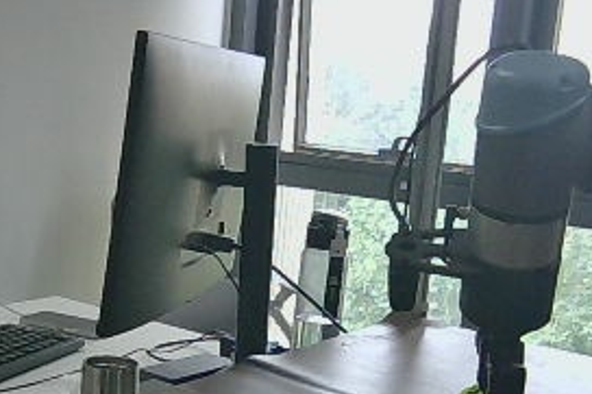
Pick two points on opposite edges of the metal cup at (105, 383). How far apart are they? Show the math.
Physical size ≈ 5.6 cm
Opposite edges: (81, 383), (138, 383)
Size in pixels = 138 - 81 = 57 px
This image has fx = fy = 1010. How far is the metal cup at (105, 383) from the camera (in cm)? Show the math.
Depth = focal length · physical size / size in pixels = 1010 · 5.6 / 57 = 99.2 cm
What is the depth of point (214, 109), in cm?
124.2
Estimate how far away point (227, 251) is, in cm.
132.0
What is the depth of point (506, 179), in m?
0.732
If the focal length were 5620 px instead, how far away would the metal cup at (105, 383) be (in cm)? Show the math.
Depth = focal length · physical size / size in pixels = 5620 · 5.6 / 57 = 552.1 cm
